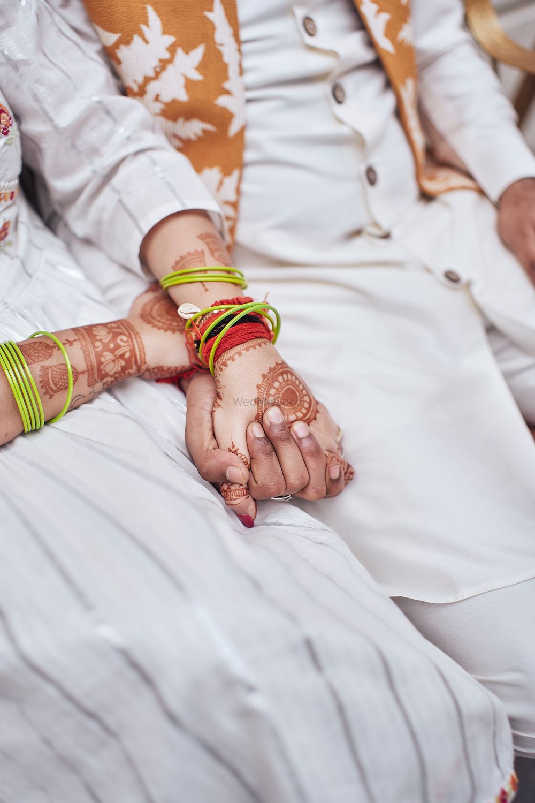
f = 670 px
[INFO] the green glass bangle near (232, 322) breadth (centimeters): 6.5
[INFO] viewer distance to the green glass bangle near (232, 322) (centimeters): 46.9
